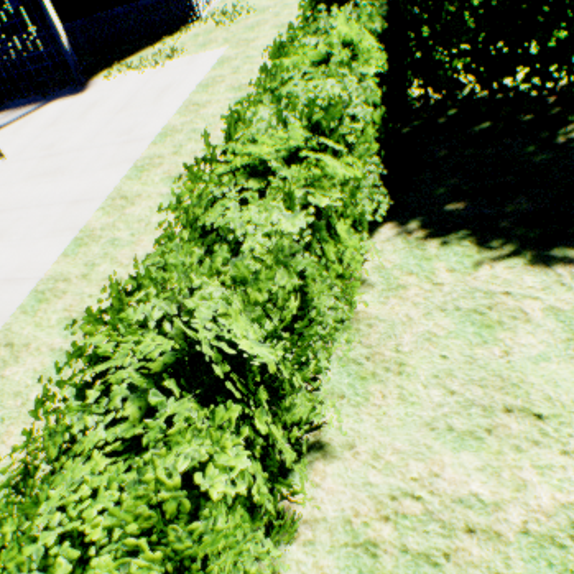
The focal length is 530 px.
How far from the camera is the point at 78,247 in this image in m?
9.39

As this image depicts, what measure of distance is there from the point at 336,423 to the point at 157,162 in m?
8.05

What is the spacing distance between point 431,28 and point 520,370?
5.29 m

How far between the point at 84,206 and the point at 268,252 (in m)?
7.96

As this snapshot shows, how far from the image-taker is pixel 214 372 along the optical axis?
3.37m

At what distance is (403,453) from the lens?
4731mm

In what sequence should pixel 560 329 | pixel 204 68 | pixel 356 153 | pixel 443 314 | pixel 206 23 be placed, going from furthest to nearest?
pixel 206 23
pixel 204 68
pixel 356 153
pixel 443 314
pixel 560 329

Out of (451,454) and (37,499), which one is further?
(451,454)

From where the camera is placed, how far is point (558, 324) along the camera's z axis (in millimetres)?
5518

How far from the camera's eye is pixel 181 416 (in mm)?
2719

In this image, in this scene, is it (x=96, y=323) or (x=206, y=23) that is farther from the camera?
(x=206, y=23)

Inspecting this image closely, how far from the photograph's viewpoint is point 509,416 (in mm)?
4805

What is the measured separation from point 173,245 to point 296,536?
2648 millimetres

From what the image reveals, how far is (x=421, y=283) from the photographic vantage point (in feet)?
21.2

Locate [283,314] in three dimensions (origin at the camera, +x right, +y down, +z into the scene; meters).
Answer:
(-0.04, 0.25, 4.31)

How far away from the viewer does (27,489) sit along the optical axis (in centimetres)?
275

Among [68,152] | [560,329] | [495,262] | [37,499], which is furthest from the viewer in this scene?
[68,152]

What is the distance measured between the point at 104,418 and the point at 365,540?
2404 millimetres

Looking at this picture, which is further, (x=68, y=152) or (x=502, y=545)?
(x=68, y=152)

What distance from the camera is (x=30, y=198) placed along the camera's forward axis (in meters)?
11.8

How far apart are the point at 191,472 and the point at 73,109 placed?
51.5 feet

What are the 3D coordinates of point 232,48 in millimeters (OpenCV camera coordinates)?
(-1637, -6614, 16088)

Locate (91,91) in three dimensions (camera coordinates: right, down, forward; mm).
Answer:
(-6180, -5994, 17031)
